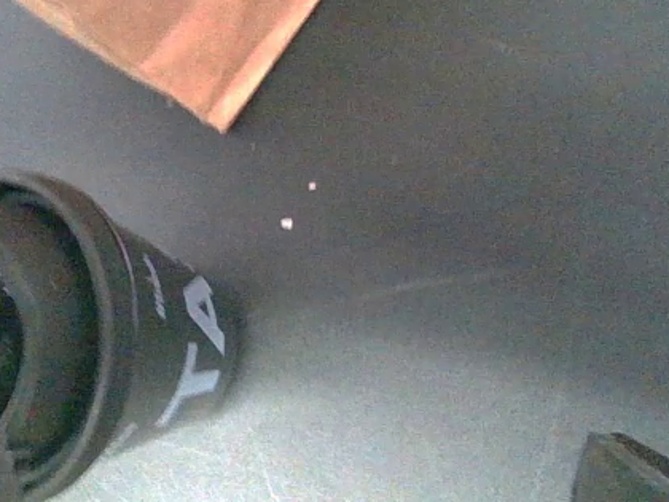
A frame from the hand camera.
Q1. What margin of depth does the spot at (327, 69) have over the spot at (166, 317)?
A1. Along the optical axis, the spot at (327, 69) is offset behind the spot at (166, 317) by 7.9 centimetres.

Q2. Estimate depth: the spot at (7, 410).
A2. The z-distance from the camera to the spot at (7, 410) is 13.4 centimetres.

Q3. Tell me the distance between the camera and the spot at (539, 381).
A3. The spot at (539, 381) is at a depth of 20.8 centimetres.

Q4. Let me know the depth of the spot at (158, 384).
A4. The camera's distance to the spot at (158, 384) comes out to 16.6 centimetres.

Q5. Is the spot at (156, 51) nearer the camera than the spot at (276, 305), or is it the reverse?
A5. Comparing how far the spot at (156, 51) and the spot at (276, 305) are from the camera, the nearer is the spot at (156, 51).

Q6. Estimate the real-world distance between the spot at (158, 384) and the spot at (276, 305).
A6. In the real scene, the spot at (158, 384) and the spot at (276, 305) are separated by 7.7 centimetres, point to point.

